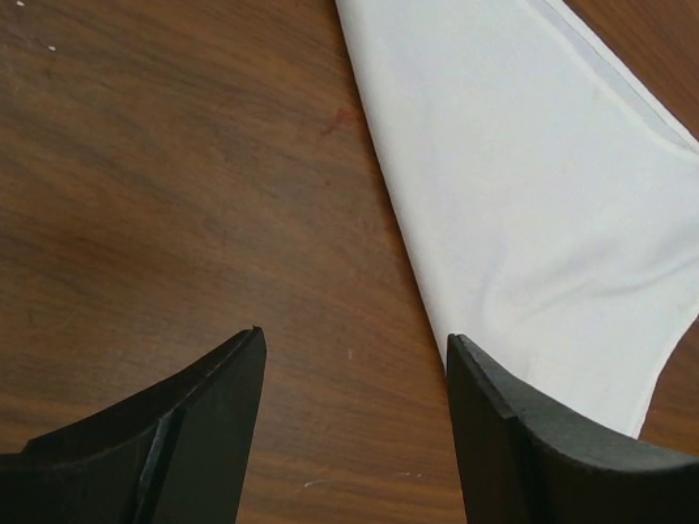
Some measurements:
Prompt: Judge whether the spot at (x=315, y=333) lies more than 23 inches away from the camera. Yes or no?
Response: No.

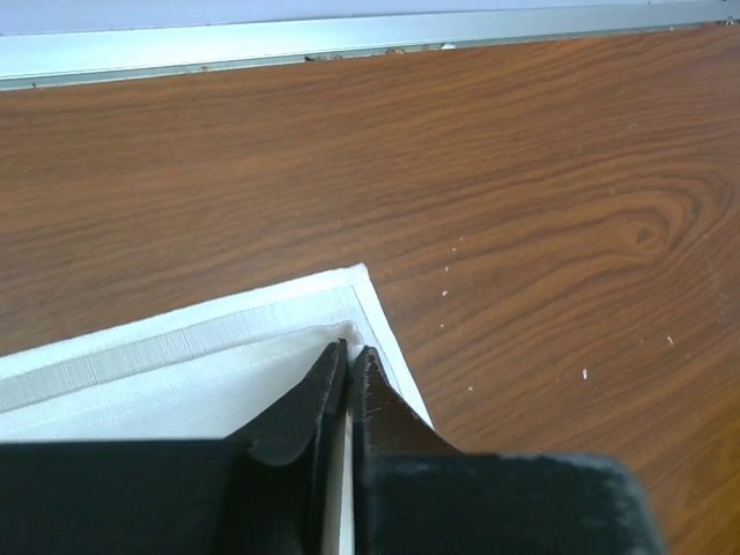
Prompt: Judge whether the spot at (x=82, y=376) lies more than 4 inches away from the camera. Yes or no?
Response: Yes.

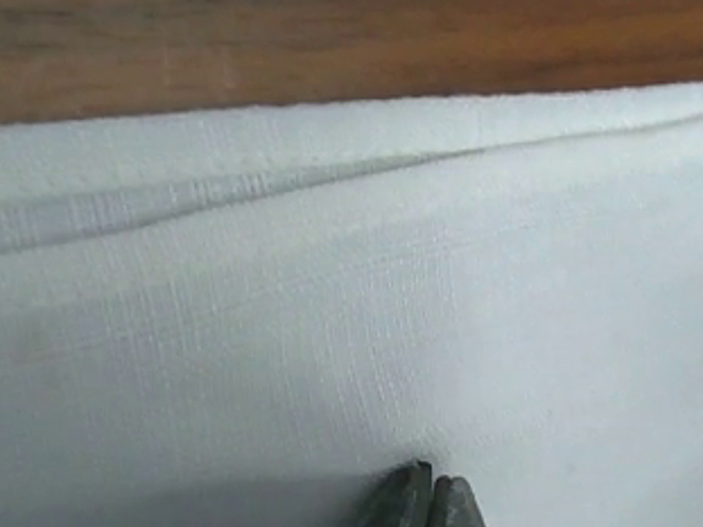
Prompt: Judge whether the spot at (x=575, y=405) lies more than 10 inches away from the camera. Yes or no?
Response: No.

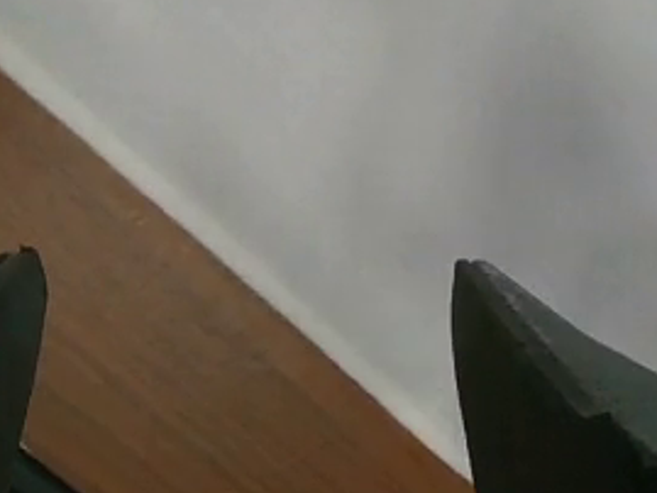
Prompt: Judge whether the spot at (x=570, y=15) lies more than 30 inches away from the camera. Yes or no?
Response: No.

